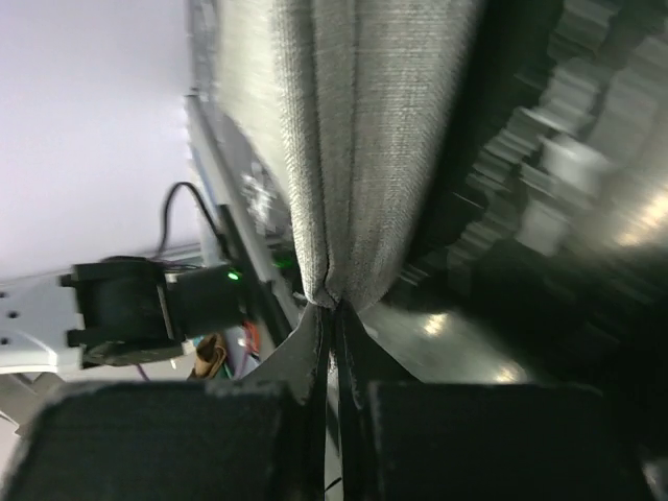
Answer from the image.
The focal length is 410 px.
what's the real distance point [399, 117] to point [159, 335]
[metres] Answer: About 0.296 m.
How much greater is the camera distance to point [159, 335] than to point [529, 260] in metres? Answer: About 0.236 m.
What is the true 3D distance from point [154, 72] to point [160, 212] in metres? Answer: About 0.233 m.
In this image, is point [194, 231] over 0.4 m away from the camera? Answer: Yep.
